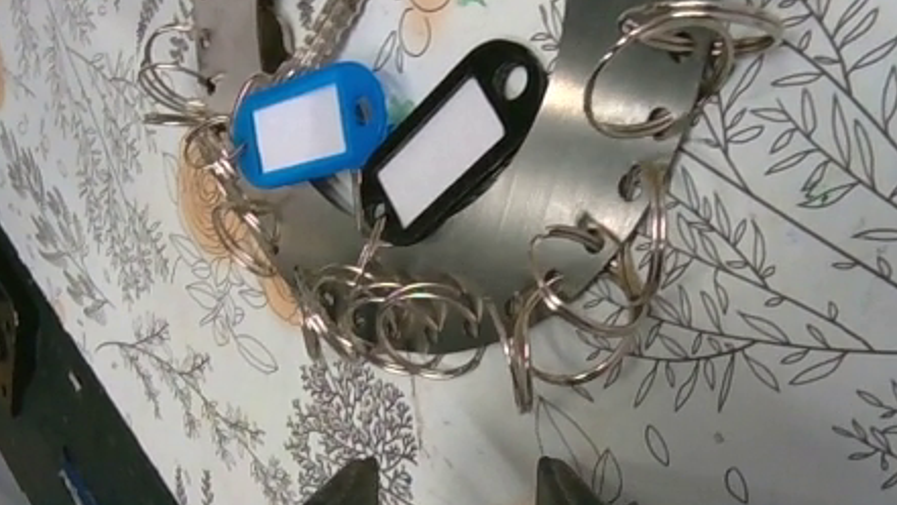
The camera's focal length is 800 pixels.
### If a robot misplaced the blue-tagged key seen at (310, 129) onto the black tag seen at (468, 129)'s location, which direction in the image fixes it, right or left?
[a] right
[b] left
b

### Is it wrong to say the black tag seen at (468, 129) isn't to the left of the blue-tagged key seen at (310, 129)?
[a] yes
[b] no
b

